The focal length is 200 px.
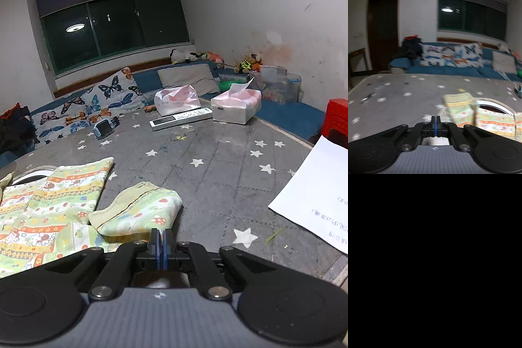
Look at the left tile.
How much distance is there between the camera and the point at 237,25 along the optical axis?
167.9 cm

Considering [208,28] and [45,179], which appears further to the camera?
[208,28]

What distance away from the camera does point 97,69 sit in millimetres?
2213

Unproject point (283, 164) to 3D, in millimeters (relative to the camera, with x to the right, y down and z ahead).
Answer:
(172, -16, 279)

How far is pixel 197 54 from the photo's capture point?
6.932ft

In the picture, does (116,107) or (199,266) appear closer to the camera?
(199,266)

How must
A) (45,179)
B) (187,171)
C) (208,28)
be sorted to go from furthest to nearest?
1. (208,28)
2. (45,179)
3. (187,171)

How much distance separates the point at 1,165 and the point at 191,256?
168.5cm

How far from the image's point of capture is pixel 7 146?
3.985 ft

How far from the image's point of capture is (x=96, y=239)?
0.196 metres

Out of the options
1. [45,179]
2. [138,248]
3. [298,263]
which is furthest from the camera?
[45,179]

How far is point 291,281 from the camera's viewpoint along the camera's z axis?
5.4 centimetres

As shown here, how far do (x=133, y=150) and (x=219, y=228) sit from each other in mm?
254

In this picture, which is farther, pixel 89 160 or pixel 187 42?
pixel 187 42

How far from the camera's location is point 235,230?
0.199 metres

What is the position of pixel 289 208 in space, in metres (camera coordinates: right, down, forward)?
(0.138, 0.038, 0.207)

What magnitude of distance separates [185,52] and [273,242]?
2445 millimetres

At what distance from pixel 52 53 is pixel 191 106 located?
2.695 metres

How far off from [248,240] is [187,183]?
123mm

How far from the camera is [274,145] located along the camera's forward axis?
0.328 metres

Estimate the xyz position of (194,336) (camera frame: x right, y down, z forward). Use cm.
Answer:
(0.6, 3.9, 3.6)

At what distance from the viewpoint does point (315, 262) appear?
5.67 inches

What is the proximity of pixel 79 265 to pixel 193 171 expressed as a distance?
245 millimetres
